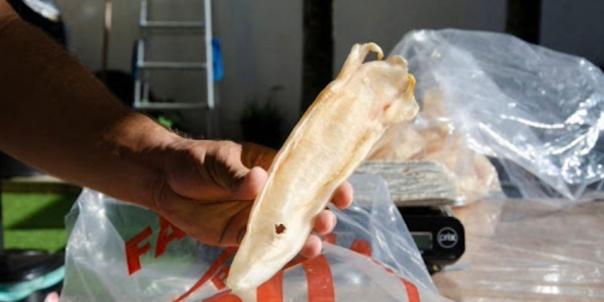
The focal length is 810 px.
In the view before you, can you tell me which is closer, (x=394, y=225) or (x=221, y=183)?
(x=221, y=183)

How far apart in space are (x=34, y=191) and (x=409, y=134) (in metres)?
4.63

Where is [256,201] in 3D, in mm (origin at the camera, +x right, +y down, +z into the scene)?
(-44, 49, 788)

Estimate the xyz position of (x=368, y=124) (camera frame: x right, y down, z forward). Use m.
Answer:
(0.07, -0.03, 0.88)

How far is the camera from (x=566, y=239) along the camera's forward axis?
1.70 meters

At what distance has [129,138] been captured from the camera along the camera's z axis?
39.7 inches

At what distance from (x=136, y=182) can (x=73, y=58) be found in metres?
0.25

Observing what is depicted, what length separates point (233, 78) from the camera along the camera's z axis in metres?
7.69

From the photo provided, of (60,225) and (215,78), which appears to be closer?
(60,225)

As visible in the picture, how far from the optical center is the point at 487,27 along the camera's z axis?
23.6 ft

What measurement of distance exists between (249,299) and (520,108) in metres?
1.46

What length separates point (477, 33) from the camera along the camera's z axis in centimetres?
238

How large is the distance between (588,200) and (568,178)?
73 millimetres

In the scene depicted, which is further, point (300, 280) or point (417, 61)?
point (417, 61)

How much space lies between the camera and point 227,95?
7.74m

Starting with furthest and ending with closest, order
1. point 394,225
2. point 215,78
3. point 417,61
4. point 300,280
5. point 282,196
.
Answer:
point 215,78 → point 417,61 → point 394,225 → point 300,280 → point 282,196

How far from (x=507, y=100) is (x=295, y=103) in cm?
555

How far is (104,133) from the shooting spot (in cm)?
103

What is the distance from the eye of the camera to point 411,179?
172cm

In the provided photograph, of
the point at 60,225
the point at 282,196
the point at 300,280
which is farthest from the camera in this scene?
the point at 60,225

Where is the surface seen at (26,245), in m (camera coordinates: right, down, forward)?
(-1.57, 0.54, 4.61)

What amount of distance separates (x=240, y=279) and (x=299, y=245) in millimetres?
77

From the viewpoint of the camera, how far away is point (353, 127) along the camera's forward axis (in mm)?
870
